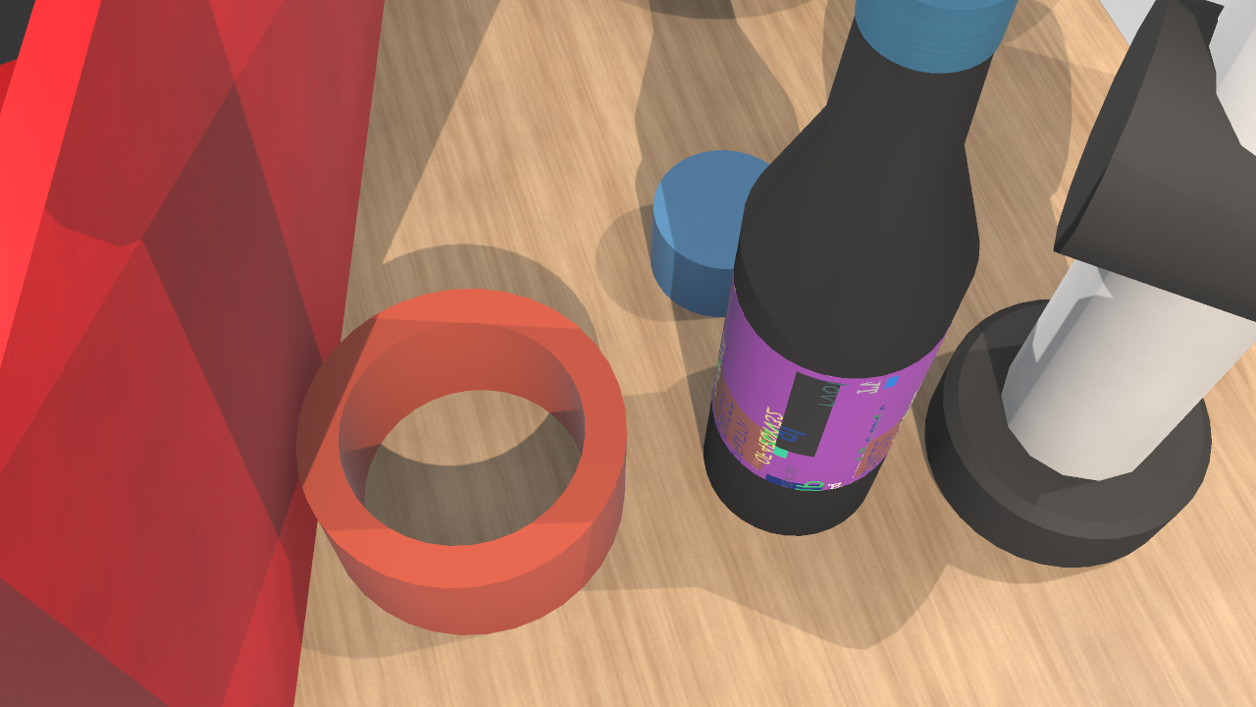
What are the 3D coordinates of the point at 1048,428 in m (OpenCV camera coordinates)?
(0.129, 0.023, 0.383)

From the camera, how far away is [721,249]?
0.438 meters

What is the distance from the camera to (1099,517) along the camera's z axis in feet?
1.280

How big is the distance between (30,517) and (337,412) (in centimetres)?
17.7

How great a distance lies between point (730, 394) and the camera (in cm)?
36.8

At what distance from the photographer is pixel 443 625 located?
397mm

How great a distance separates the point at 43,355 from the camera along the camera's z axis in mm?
216

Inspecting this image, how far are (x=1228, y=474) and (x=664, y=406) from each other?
0.198 meters

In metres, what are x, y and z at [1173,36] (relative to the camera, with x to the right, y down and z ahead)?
(0.120, -0.070, 0.275)

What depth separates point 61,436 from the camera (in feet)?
0.734

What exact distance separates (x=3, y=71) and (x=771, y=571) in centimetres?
36.7

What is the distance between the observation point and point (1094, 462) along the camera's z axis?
0.386 m

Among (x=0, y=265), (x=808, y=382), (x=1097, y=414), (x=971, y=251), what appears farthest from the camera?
(x=1097, y=414)

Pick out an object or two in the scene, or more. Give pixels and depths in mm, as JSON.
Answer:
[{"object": "cylinder", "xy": [701, 227], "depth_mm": 442}]

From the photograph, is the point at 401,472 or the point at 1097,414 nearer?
the point at 1097,414

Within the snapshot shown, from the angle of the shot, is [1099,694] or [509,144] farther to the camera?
[509,144]

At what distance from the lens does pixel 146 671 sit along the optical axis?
0.266m

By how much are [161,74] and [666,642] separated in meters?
0.233
